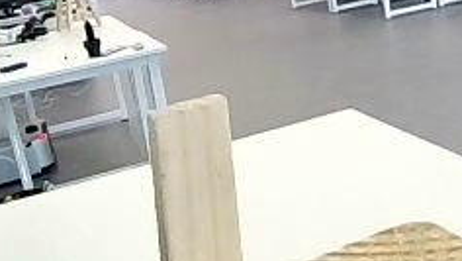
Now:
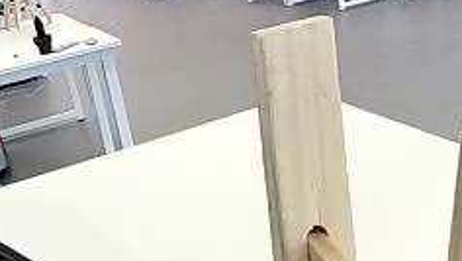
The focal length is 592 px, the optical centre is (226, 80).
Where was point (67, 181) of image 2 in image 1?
[113, 186]
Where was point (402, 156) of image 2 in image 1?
[440, 179]
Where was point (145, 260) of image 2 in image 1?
out of view
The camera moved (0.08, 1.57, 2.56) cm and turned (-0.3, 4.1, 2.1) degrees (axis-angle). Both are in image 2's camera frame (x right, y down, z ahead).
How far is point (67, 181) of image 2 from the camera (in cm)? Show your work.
Same point in image 1: (113, 186)
Lens distortion: small
Without the rotation = (113, 186) rotated by (0.3, -4.1, -2.1) degrees = (73, 189)
Shift in y = 189 - 181 = 8 px, too small to triangulate
Depth ≈ 83.1 cm
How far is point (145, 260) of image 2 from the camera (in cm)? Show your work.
Same point in image 1: out of view, so can't triangulate
Depth ≈ 57.4 cm
